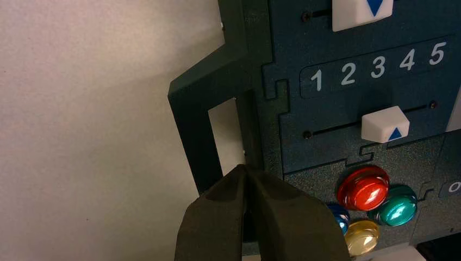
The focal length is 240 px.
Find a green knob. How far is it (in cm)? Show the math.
Position in the image: (396, 211)
Endpoints: (382, 224), (413, 191)
Apparent size = √((413 - 382)² + (224 - 191)²) = 45 px
True size ≈ 2.9 cm
Depth = focal length × true size / apparent size = 240 × 2.9 / 45 = 15.5 cm
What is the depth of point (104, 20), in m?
0.160
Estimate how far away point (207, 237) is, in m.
0.069
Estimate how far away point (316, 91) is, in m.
0.112
